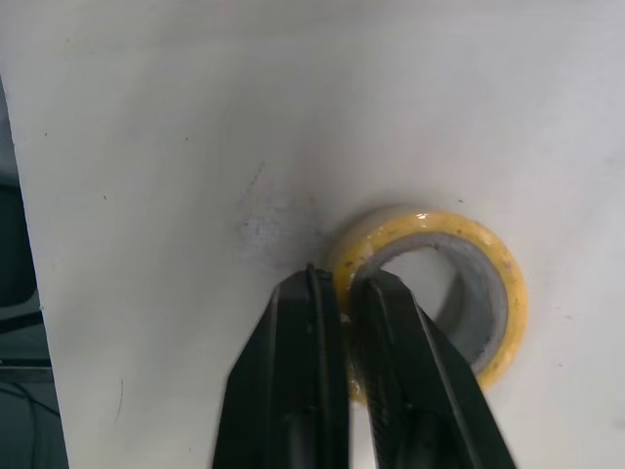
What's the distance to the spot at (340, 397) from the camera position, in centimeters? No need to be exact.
6 centimetres
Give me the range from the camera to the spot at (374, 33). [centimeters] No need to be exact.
10 centimetres
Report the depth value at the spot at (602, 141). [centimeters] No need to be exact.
10 centimetres
